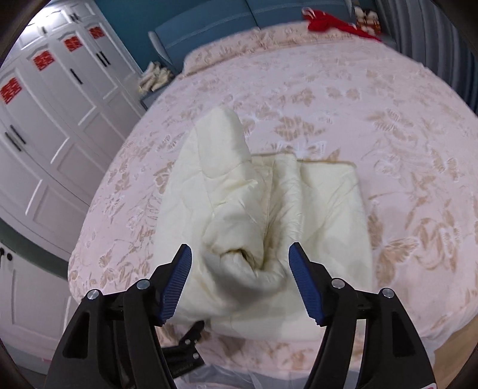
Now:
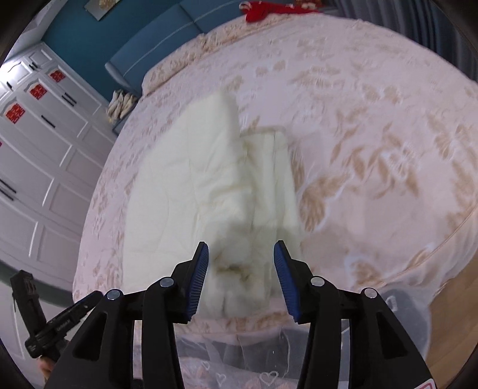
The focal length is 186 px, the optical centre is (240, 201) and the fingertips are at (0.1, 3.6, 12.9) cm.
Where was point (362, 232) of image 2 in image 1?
[416, 297]
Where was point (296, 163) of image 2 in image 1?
[377, 218]
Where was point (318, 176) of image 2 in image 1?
[394, 239]
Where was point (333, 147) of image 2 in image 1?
[407, 212]
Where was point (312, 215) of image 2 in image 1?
[385, 275]
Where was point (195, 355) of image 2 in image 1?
[229, 383]
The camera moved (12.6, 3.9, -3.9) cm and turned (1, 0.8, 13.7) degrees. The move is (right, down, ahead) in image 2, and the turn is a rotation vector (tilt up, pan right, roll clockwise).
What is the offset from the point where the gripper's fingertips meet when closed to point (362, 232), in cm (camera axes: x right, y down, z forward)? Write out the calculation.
Match in image 1: (416, 297)
Lens distortion: too large to triangulate
Depth by eye ≈ 18.1 cm
Right of the camera ≈ 14.4 cm
Down from the camera ≈ 3.6 cm
Offset = (right, down, depth) − fingertips = (14.4, 3.6, 18.1) − (0.1, 3.6, 12.9) = (14.3, 0.0, 5.2) cm
Would the fingertips close on that exact spot? no
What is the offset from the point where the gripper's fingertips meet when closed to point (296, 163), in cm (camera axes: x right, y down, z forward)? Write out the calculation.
Match in image 1: (377, 218)
Lens distortion: too large to triangulate
Depth by eye ≈ 27.2 cm
Right of the camera ≈ 8.6 cm
Down from the camera ≈ -5.8 cm
Offset = (right, down, depth) − fingertips = (8.6, -5.8, 27.2) − (0.1, 3.6, 12.9) = (8.5, -9.4, 14.3) cm
Would the fingertips close on that exact spot? no
